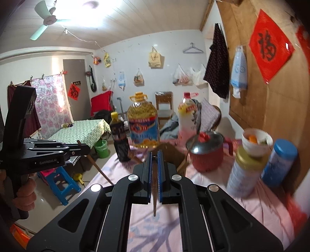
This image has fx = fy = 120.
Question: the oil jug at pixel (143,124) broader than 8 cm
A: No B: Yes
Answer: B

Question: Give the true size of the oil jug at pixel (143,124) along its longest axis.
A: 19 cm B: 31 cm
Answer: B

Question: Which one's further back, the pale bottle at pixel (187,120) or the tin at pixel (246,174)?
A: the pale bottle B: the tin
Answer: A

